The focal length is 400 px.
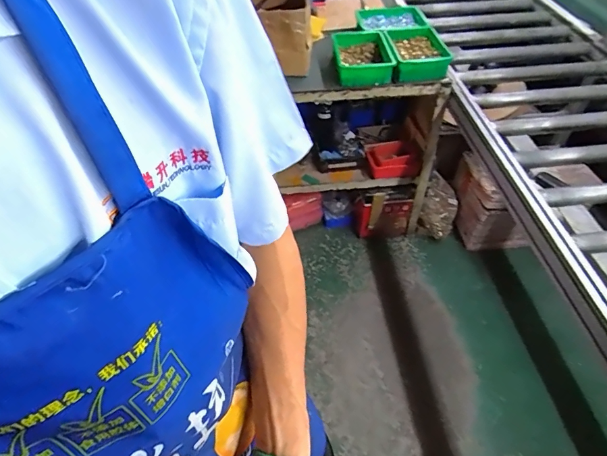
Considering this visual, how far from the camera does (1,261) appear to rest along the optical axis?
0.17m

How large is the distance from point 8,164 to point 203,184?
0.12 meters

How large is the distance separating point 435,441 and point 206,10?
1439mm

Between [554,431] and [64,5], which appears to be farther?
[554,431]

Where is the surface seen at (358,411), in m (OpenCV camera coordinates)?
(0.182, 0.610, 1.335)

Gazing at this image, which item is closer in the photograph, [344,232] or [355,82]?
[355,82]

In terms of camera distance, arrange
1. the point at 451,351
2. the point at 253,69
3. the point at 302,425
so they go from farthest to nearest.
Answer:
1. the point at 451,351
2. the point at 302,425
3. the point at 253,69

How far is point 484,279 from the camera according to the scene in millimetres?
1671

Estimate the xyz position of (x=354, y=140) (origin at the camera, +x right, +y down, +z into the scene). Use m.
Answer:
(0.206, -0.350, 1.605)

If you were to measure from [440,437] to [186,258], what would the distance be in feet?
4.41

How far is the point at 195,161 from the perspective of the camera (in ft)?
0.84

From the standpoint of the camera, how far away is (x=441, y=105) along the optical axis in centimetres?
136.6

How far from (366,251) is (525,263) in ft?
2.10

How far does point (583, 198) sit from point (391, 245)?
0.87m

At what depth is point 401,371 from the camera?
58.12 inches

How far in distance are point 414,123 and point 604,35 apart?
689 mm

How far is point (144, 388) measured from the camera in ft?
0.83

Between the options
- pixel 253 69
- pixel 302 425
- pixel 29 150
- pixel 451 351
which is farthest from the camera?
pixel 451 351

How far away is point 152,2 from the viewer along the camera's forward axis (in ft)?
0.65

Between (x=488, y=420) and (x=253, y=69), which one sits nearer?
(x=253, y=69)

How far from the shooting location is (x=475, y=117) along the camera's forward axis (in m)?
1.18

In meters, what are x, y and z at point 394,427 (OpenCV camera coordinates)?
(0.299, 0.657, 1.317)

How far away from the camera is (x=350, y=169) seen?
1598 mm
